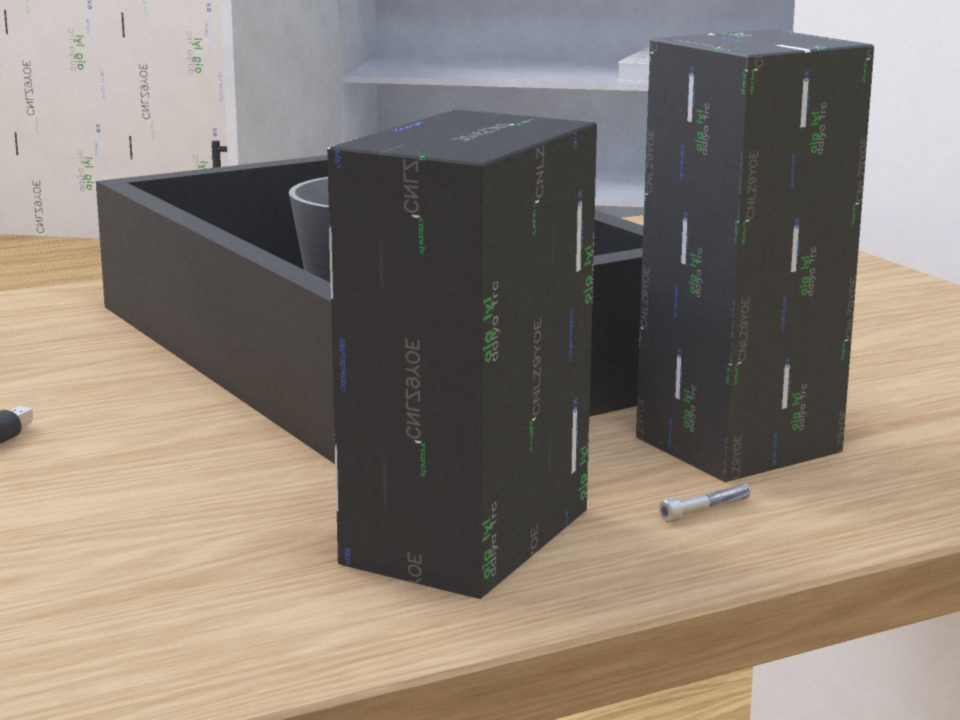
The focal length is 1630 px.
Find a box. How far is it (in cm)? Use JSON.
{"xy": [461, 343], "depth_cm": 56.8}
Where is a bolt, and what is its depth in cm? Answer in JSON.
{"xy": [701, 502], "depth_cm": 66.7}
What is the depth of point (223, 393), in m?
0.810
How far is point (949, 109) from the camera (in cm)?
107.8
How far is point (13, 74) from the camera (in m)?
3.567
